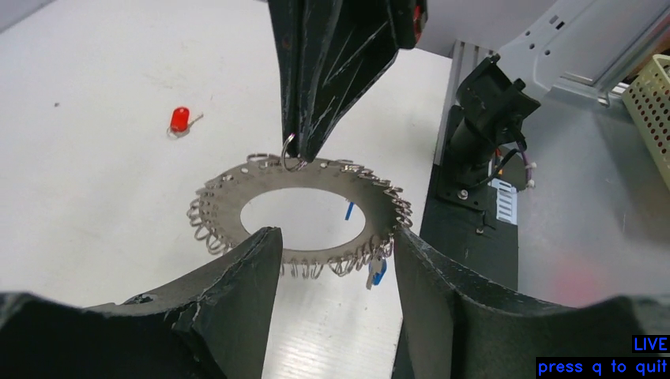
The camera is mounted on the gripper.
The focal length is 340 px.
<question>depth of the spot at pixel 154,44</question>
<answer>Approx. 21.9 inches.</answer>
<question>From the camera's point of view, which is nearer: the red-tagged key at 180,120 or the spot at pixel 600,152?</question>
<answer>The red-tagged key at 180,120.</answer>
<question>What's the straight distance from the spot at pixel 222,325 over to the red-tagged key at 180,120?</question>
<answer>Approx. 17.8 inches.</answer>
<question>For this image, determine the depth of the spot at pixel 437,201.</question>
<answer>Approx. 18.1 inches.</answer>
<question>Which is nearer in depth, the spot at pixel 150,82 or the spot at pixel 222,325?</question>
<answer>The spot at pixel 222,325.</answer>
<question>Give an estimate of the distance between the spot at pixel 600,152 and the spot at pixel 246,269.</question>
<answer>Approx. 26.0 inches.</answer>
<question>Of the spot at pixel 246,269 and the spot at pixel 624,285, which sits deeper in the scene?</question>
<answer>The spot at pixel 624,285.</answer>
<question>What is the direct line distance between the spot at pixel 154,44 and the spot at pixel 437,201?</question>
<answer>Approx. 20.2 inches.</answer>
